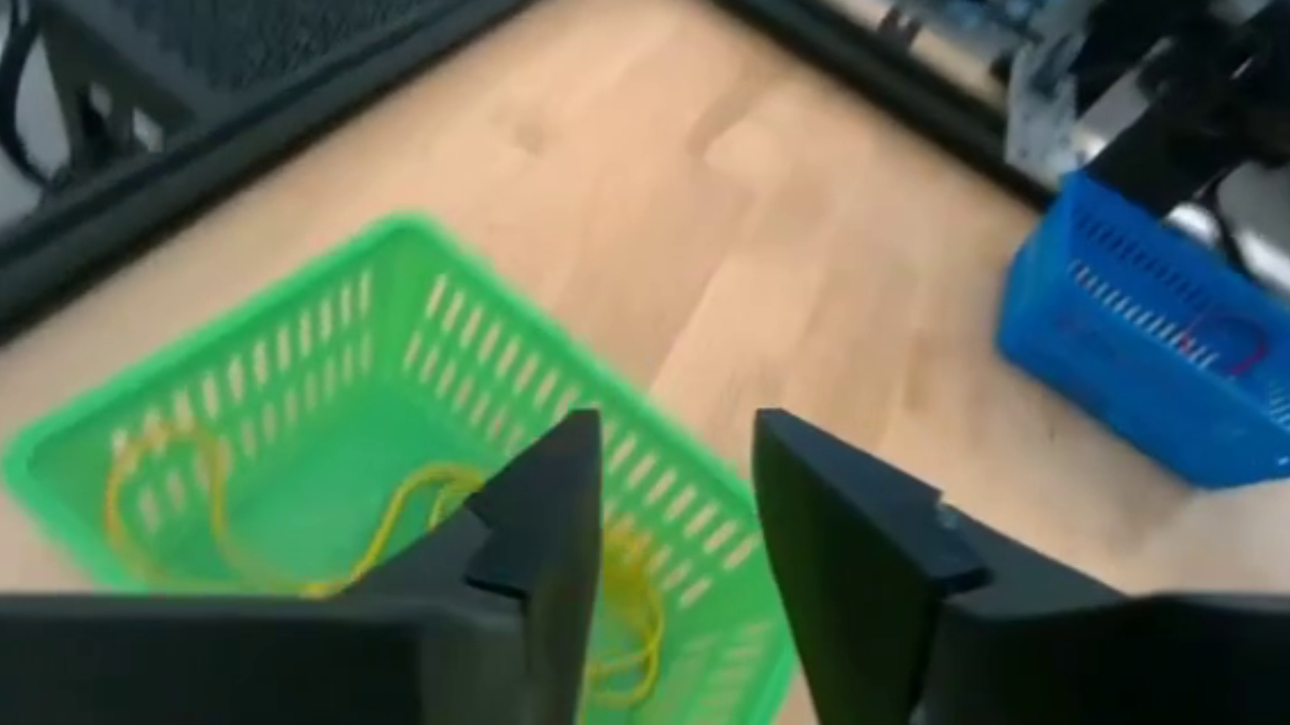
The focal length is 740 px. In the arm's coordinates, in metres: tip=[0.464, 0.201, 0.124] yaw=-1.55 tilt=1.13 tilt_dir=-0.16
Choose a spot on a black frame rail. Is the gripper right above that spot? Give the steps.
Black frame rail: at (3, 281)
Going straight down, the gripper lands at: (483, 695)
Error right in the picture ~ -0.146 m
Error up in the picture ~ 0.080 m
Picture right, in the arm's axes = (cos(yaw), sin(yaw)) = (cos(-1.55), sin(-1.55)) = (0.021, -1.000)
Picture up, in the arm's axes = (-sin(yaw), cos(yaw)) = (1.000, 0.021)
Move = error right * picture right + error up * picture up = -0.146 * (0.021, -1.000) + 0.080 * (1.000, 0.021) = (0.077, 0.148) m
New position = tip + move = (0.464, 0.201) + (0.077, 0.148) = (0.541, 0.349) m
Distance to move = sqrt(0.077**2 + 0.148**2) = 0.167 m
Lined up (within 0.02 m)? 0.167 >= 0.02, so no
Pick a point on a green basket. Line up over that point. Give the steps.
Green basket: at (384, 368)
Going straight down, the gripper lands at: (483, 695)
Error right in the picture ~ -0.045 m
Error up in the picture ~ 0.086 m
Picture right, in the arm's axes = (cos(yaw), sin(yaw)) = (cos(-1.55), sin(-1.55)) = (0.021, -1.000)
Picture up, in the arm's axes = (-sin(yaw), cos(yaw)) = (1.000, 0.021)
Move = error right * picture right + error up * picture up = -0.045 * (0.021, -1.000) + 0.086 * (1.000, 0.021) = (0.085, 0.047) m
New position = tip + move = (0.464, 0.201) + (0.085, 0.047) = (0.549, 0.248) m
Distance to move = sqrt(0.085**2 + 0.047**2) = 0.097 m
Already lined up (within 0.02 m)? 0.097 >= 0.02, so no
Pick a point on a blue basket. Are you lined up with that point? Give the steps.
Blue basket: at (1142, 281)
Going straight down, the gripper lands at: (483, 695)
Error right in the picture ~ 0.333 m
Error up in the picture ~ 0.234 m
Picture right, in the arm's axes = (cos(yaw), sin(yaw)) = (cos(-1.55), sin(-1.55)) = (0.021, -1.000)
Picture up, in the arm's axes = (-sin(yaw), cos(yaw)) = (1.000, 0.021)
Move = error right * picture right + error up * picture up = 0.333 * (0.021, -1.000) + 0.234 * (1.000, 0.021) = (0.241, -0.328) m
New position = tip + move = (0.464, 0.201) + (0.241, -0.328) = (0.705, -0.127) m
Distance to move = sqrt(0.241**2 + (-0.328)**2) = 0.407 m
Lined up (within 0.02 m)? 0.407 >= 0.02, so no
